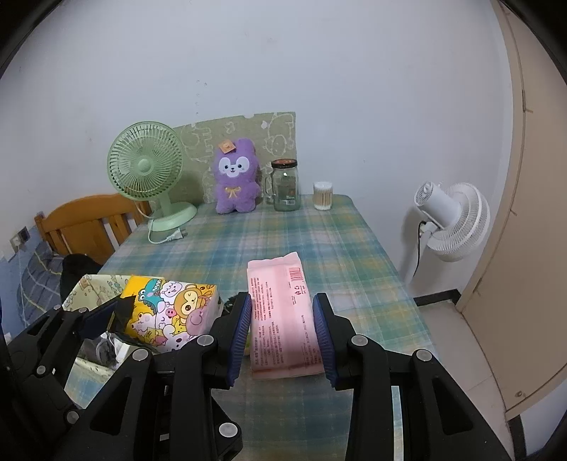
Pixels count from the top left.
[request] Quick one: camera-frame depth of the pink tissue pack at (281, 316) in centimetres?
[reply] 11.8 centimetres
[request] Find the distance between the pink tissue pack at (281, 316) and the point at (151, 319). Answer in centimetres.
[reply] 8.0 centimetres
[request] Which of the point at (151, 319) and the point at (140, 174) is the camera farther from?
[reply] The point at (140, 174)
